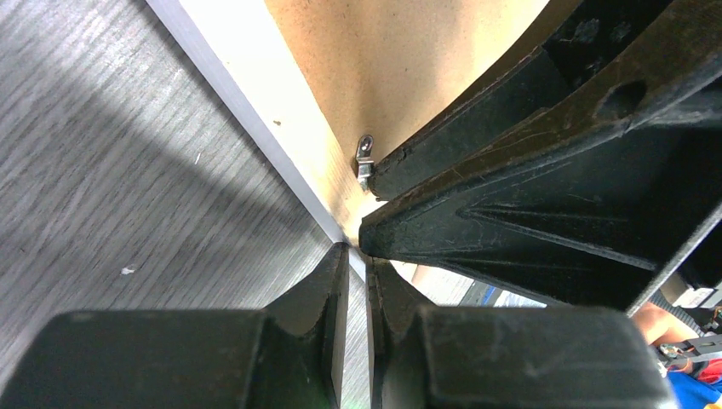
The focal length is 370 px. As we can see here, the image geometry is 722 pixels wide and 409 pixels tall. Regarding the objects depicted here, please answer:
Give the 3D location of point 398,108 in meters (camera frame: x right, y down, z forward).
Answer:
(0.015, -0.037, 0.139)

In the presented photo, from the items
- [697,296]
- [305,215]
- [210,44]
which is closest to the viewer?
[210,44]

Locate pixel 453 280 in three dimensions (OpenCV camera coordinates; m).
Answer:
(0.072, 0.057, 0.286)

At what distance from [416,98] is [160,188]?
0.096 meters

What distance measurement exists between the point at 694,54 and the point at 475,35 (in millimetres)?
104

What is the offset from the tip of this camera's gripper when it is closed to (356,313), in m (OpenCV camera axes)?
(0.000, 0.042, 0.056)

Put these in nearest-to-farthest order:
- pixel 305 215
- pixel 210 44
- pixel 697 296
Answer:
pixel 210 44, pixel 697 296, pixel 305 215

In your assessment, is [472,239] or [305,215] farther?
[305,215]

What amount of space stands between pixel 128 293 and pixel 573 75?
5.60 inches

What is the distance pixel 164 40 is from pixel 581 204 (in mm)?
108

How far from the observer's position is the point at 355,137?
12.9cm

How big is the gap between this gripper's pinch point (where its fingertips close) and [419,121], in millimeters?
60

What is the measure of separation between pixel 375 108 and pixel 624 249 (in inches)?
3.35

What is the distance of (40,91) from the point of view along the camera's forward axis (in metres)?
0.073

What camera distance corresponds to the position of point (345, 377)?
0.230 m

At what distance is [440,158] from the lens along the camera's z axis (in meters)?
0.128

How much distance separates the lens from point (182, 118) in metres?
0.094

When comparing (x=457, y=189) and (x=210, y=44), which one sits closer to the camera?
(x=210, y=44)

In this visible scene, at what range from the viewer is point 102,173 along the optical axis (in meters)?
0.087

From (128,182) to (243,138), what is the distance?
3.3cm

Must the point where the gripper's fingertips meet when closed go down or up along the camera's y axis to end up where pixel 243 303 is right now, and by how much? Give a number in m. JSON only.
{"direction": "down", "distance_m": 0.019}

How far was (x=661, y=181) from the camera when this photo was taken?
8.2cm

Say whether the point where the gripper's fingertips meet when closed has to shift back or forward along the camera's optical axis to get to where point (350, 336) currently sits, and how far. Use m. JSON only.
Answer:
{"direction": "forward", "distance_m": 0.063}

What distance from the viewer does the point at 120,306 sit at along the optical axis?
0.104 m

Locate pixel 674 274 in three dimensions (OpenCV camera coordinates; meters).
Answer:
(0.085, 0.018, 0.099)

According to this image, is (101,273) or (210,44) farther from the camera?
(101,273)

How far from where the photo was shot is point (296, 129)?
0.097 metres
